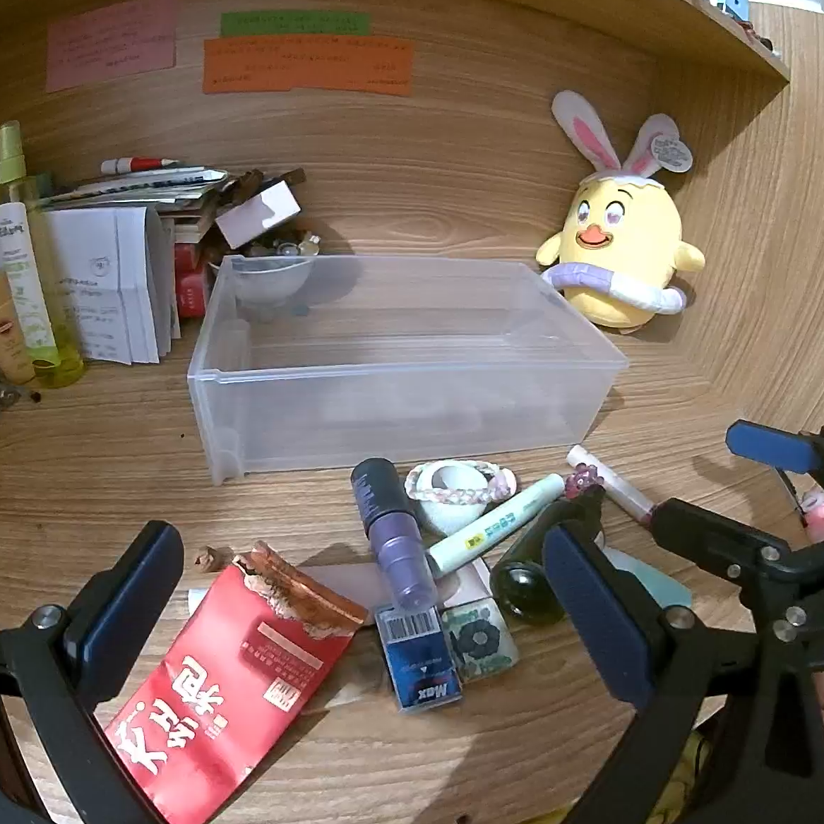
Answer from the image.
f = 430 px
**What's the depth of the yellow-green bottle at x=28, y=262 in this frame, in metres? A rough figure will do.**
Somewhere near 0.23 m.

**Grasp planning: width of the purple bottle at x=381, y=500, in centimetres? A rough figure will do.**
Looks like 2 cm.

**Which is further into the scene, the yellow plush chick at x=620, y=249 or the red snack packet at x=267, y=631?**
The yellow plush chick is farther.

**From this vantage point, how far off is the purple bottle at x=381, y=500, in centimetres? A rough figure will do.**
Approximately 20 cm.

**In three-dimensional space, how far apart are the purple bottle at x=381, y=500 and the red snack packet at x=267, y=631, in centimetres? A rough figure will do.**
9 cm or so.

